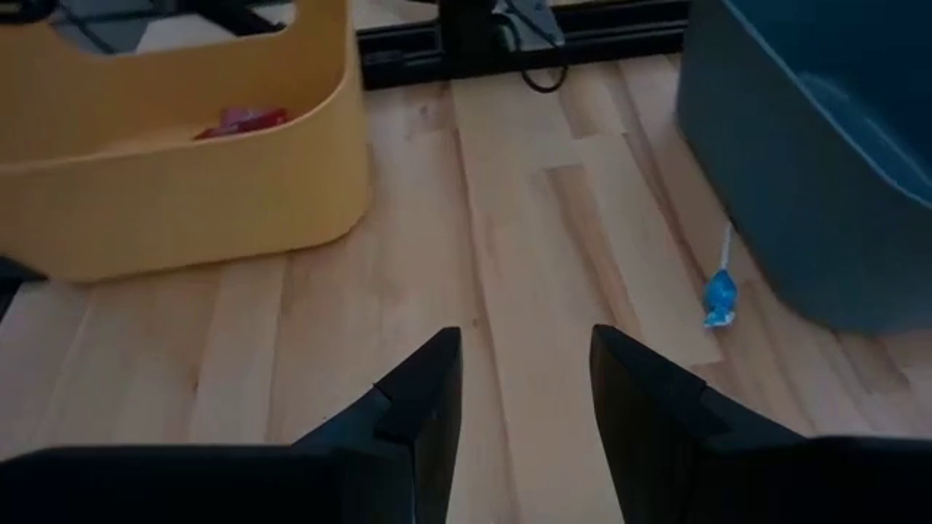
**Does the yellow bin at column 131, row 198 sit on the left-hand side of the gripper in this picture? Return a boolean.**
True

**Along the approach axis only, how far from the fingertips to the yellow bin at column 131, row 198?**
About 0.161 meters, forward only.

